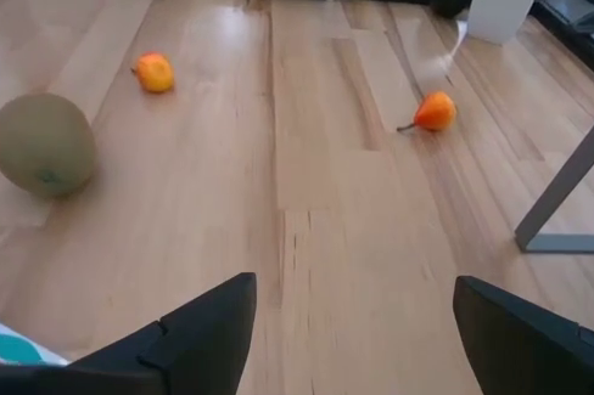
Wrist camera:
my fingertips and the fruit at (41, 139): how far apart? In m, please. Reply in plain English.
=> Distance from the fingertips to the fruit at (41, 139): 0.213 meters.
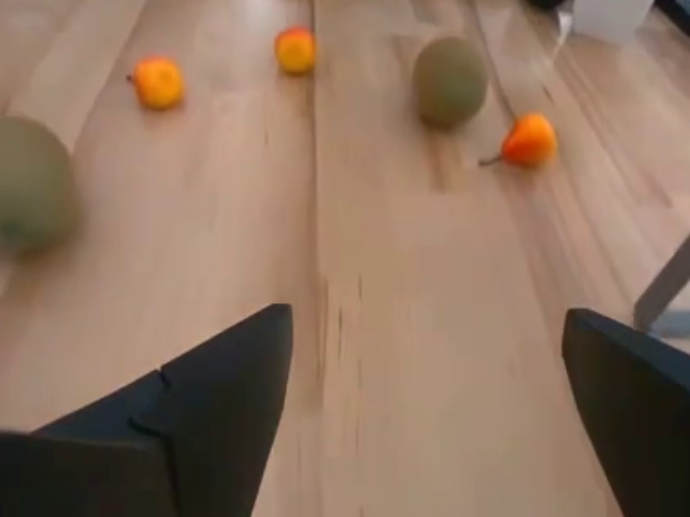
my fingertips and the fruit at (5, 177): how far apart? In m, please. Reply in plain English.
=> Distance from the fingertips to the fruit at (5, 177): 0.212 meters.
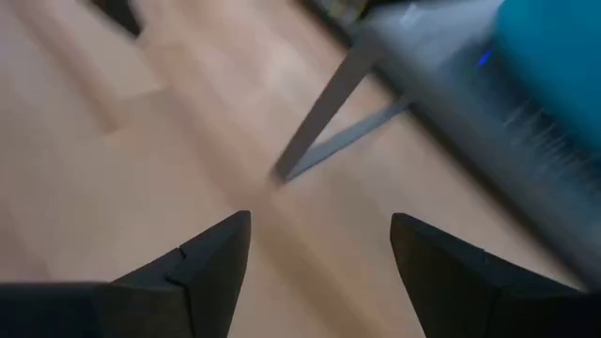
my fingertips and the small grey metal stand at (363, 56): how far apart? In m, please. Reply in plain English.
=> Distance from the fingertips to the small grey metal stand: 0.093 meters.
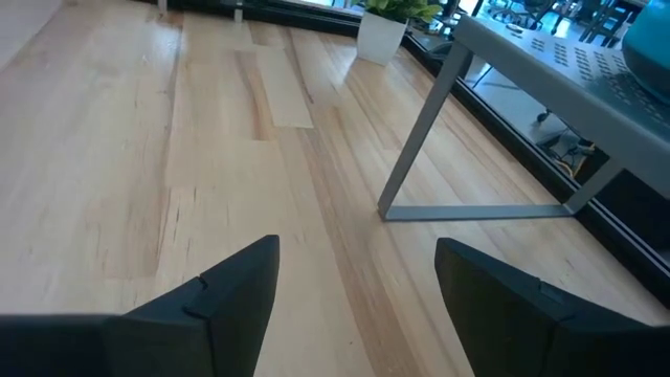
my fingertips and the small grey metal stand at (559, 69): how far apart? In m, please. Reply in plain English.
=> Distance from the fingertips to the small grey metal stand: 0.109 meters.
